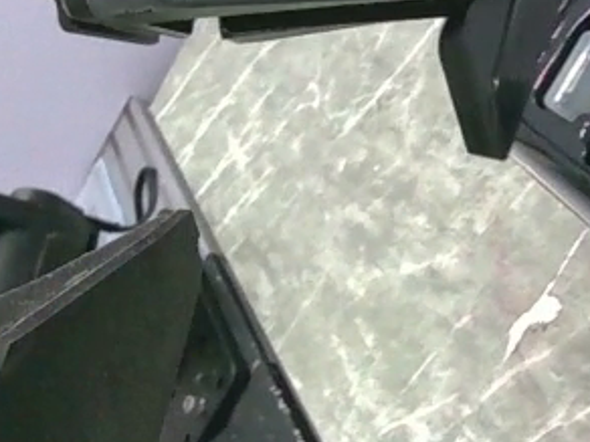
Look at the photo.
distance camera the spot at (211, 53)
That's 72.0 cm.
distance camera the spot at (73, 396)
That's 11.0 cm.
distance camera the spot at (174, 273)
That's 14.5 cm.
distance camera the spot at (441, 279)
That's 40.0 cm.
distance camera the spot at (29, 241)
That's 52.0 cm.
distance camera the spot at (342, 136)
That's 51.2 cm.
